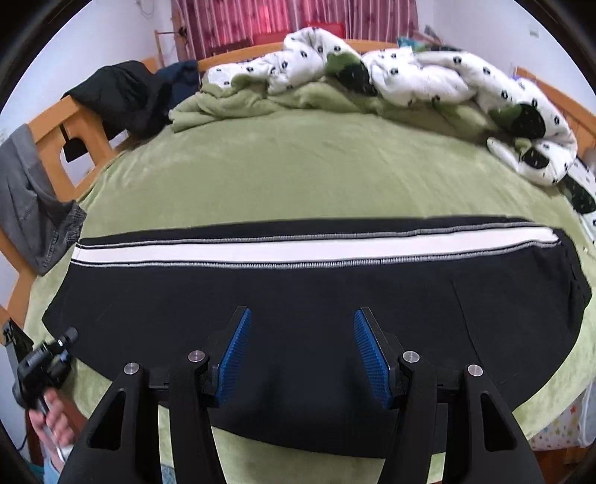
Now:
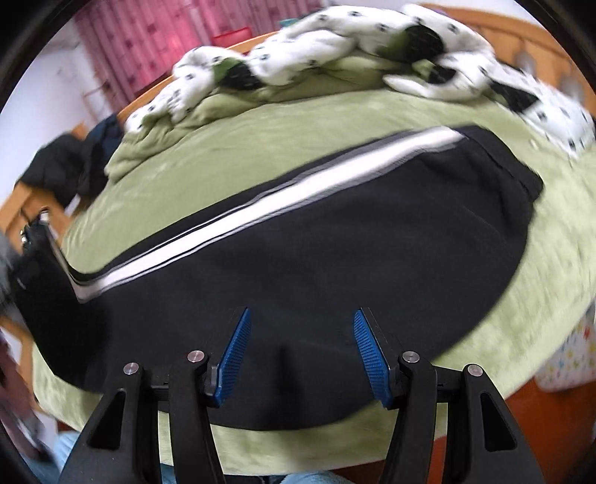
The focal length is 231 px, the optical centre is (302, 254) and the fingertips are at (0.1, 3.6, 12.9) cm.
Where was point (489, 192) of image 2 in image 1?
[563, 292]
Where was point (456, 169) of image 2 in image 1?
[549, 266]
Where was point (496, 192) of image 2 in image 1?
[567, 295]
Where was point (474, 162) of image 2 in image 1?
[561, 266]
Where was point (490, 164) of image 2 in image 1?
[570, 272]
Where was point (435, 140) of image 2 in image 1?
[542, 237]
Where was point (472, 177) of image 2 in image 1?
[556, 277]
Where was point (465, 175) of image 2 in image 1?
[553, 274]
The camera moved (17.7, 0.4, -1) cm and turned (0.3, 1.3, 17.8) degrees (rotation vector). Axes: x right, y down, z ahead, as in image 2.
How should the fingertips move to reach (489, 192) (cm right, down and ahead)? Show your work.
Match in image 1: (563, 292)
Lens distortion: too large to triangulate
Estimated depth: about 17.9 cm
Right of the camera: about 20.0 cm
Down from the camera: about -6.6 cm
Offset = (right, down, depth) - fingertips = (20.0, -6.6, 17.9) - (0.1, 3.6, 12.9) = (19.9, -10.2, 5.0) cm
Between the fingers? no
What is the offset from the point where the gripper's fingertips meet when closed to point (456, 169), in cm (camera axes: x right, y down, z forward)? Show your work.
Match in image 1: (549, 266)
Lens distortion: too large to triangulate
Estimated depth: about 20.2 cm
Right of the camera: about 17.1 cm
Down from the camera: about -9.5 cm
Offset = (right, down, depth) - fingertips = (17.1, -9.5, 20.2) - (0.1, 3.6, 12.9) = (17.0, -13.1, 7.3) cm
Between the fingers? no
